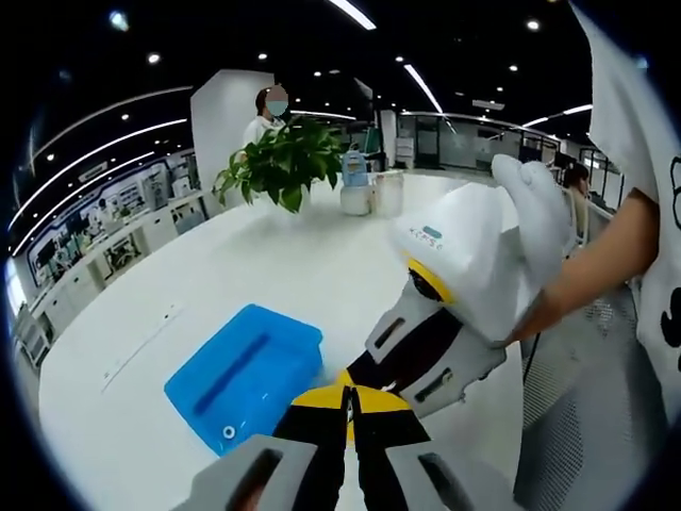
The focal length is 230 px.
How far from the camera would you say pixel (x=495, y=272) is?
Depth: 7.0 centimetres.
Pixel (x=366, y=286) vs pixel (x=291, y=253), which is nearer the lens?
Pixel (x=366, y=286) is in front.
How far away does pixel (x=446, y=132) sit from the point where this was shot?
Approximately 425.1 centimetres.
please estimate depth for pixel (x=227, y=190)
About 50.6 centimetres.
